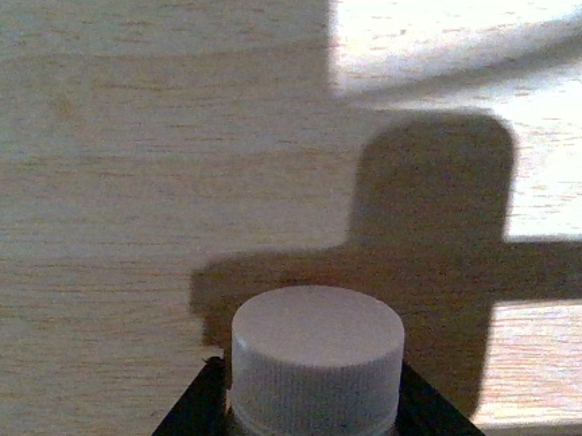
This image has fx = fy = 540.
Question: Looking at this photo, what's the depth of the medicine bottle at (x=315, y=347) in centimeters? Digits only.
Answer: 7.7

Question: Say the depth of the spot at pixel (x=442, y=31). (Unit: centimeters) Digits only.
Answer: 8.3

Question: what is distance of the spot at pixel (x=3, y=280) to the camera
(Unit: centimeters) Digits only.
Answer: 9.3

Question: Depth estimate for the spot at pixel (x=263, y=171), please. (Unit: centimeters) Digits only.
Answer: 8.9

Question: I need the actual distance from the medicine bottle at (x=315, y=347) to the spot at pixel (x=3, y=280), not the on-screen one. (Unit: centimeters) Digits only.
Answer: 5.9

